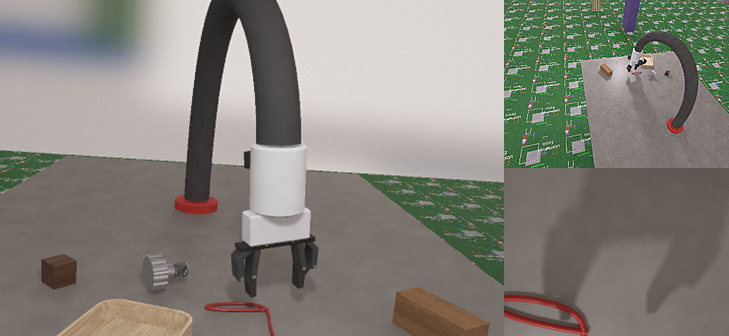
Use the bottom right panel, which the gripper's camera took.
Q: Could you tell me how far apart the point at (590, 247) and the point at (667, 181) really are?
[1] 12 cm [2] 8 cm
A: 2
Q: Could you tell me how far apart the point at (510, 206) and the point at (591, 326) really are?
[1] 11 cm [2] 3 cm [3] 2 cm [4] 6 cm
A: 1
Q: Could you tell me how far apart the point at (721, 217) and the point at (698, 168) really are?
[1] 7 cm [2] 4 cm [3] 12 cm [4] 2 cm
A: 2
